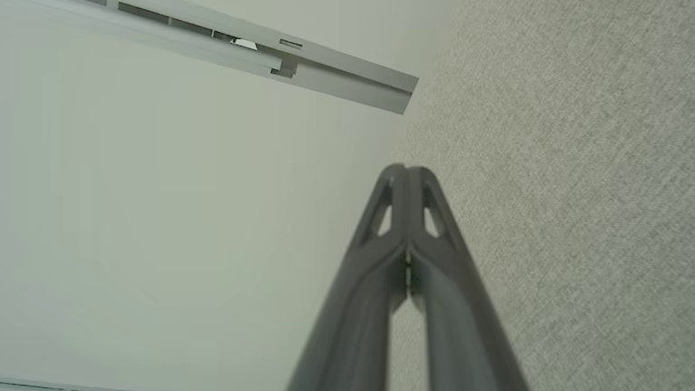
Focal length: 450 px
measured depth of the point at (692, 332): 131 millimeters
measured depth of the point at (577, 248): 176 millimeters
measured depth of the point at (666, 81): 146 millimeters
